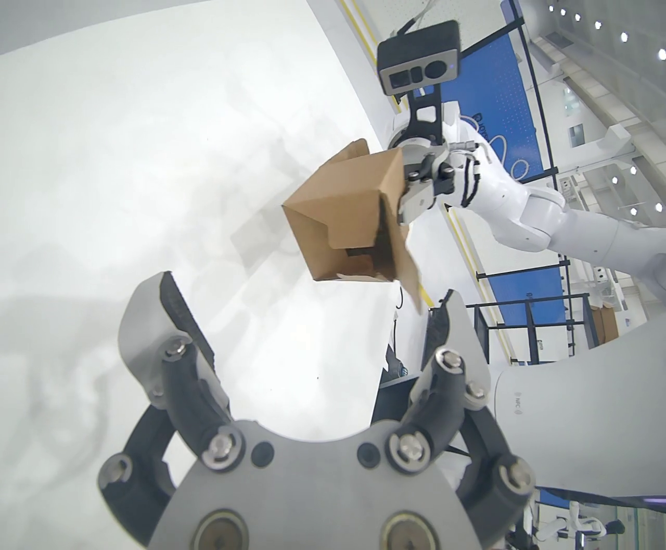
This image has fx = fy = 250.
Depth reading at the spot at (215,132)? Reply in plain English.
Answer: The spot at (215,132) is at a depth of 277 millimetres.
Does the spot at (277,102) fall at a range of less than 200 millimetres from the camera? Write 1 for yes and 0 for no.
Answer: 0
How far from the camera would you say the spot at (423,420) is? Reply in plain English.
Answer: The spot at (423,420) has a depth from the camera of 66 millimetres.
